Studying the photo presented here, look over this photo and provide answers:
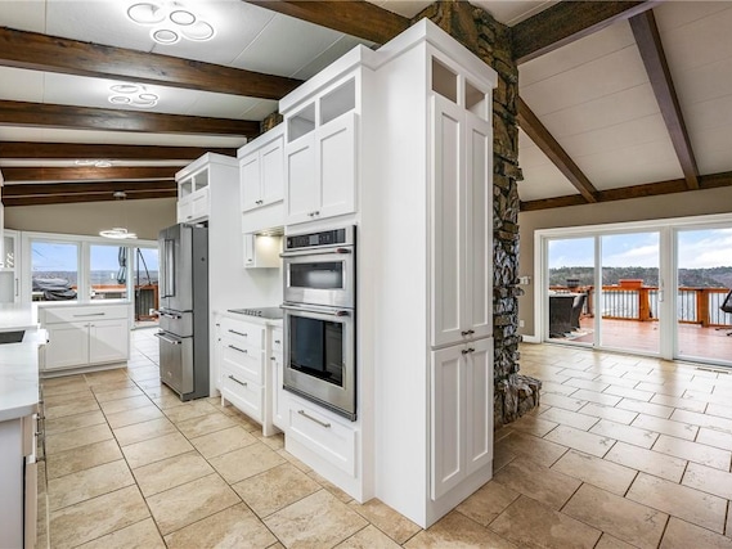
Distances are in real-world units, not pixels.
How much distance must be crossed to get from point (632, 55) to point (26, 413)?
475cm

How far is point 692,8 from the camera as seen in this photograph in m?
2.98

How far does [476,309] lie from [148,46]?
274 cm

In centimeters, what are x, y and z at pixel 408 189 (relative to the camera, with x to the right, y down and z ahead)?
(22, -45, 206)

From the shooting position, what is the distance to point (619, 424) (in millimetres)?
3318

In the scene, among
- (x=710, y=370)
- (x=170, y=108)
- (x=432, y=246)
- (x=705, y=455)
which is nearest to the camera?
(x=432, y=246)

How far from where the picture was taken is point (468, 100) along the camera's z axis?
8.16ft

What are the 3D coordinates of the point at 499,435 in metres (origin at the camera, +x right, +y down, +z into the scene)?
(1.05, 1.27, 3.10)

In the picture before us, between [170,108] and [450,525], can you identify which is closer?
[450,525]

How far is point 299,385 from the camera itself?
2.62 m

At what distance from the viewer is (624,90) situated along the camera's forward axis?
3.95 meters

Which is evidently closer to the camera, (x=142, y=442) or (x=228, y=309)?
(x=142, y=442)

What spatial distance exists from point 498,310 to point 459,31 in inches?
77.9

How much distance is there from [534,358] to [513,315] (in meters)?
2.98

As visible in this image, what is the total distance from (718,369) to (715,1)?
4.43 meters

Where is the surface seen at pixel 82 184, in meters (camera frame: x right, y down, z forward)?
(-4.72, -1.50, 6.54)

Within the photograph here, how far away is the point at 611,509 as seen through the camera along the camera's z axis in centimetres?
214

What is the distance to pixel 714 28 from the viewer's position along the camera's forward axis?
3138mm

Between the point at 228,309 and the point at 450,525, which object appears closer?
the point at 450,525

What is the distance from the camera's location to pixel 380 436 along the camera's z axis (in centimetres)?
222

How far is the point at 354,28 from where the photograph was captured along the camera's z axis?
2.33 meters

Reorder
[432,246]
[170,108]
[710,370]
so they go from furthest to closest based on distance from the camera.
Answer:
[710,370], [170,108], [432,246]

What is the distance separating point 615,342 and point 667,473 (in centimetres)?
439
